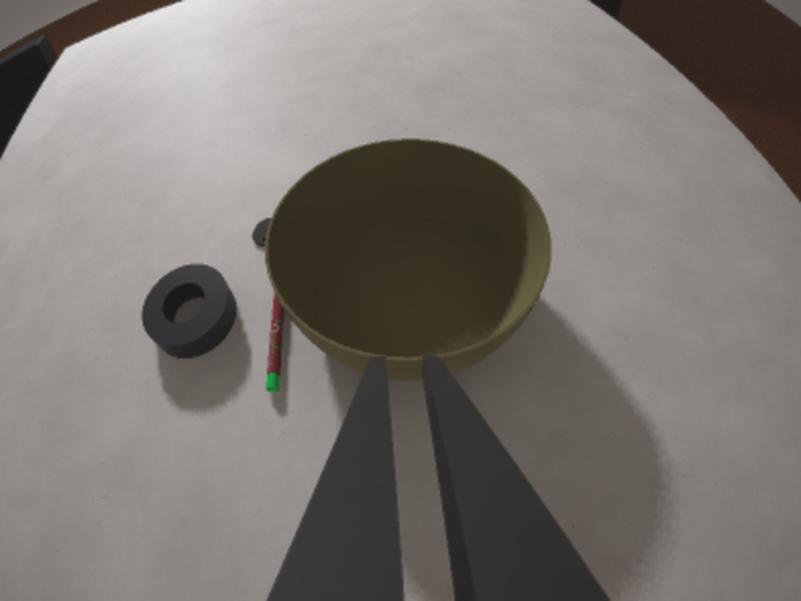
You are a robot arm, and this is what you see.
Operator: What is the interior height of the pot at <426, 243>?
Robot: 2.3 inches
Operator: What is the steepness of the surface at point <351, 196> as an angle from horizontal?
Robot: 72 degrees
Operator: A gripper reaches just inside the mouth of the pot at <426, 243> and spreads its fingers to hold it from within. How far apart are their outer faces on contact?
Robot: 6.1 inches
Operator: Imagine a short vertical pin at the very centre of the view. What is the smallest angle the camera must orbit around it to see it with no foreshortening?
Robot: 57 degrees
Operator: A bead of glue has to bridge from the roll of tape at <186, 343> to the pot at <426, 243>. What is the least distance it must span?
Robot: 1.7 inches
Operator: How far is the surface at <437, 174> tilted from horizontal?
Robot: 78 degrees
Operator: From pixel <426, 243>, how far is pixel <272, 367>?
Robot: 5.3 inches
